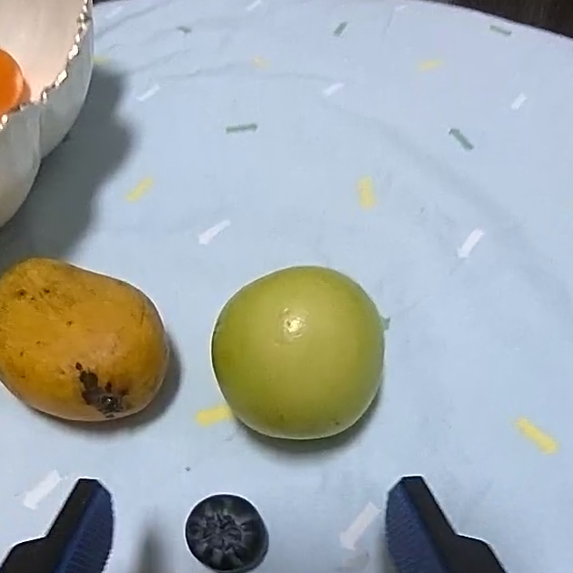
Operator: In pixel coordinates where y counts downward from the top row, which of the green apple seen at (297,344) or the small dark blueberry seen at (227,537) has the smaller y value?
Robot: the green apple
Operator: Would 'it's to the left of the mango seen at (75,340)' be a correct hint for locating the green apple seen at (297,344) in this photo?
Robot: no
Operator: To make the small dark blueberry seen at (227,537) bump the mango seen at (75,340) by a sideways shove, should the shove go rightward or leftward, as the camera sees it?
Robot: leftward
